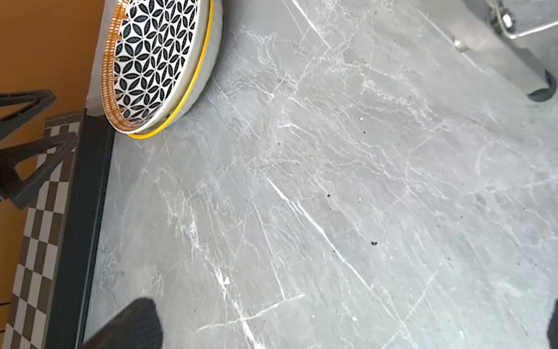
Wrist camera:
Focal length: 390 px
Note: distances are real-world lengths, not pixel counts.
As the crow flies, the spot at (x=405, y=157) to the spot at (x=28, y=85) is 626 mm.
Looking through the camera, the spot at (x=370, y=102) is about 263 mm away.
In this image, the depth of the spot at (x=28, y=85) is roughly 659 mm.
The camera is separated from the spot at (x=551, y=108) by 175 mm.
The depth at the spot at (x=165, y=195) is 457 mm.
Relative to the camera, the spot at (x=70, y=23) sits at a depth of 682 mm.
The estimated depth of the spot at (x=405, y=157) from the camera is 240 mm.
